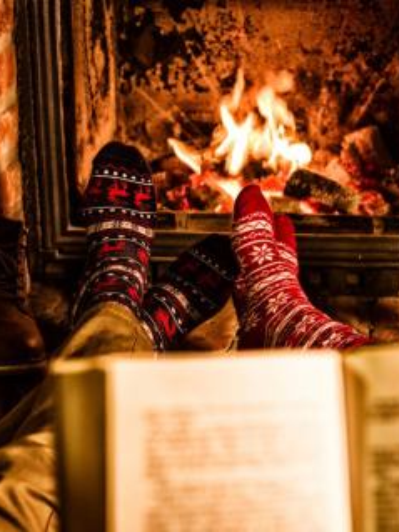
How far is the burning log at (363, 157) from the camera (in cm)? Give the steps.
Opposite edges: (354, 130), (379, 188)
True span: about 11.0 cm
Apparent span = sqrt((379 - 354)^2 + (188 - 130)^2) = 63 px
Focal length: about 1050 px
Distance from the camera = focal length * true span / apparent span = 1050 * 11.0 / 63 = 183.3 cm
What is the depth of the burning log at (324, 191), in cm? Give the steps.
Opposite edges: (287, 179), (355, 208)
True span: about 12.3 cm
Apparent span = sqrt((355 - 287)^2 + (208 - 179)^2) = 74 px
Distance from the camera = focal length * true span / apparent span = 1050 * 12.3 / 74 = 174.5 cm
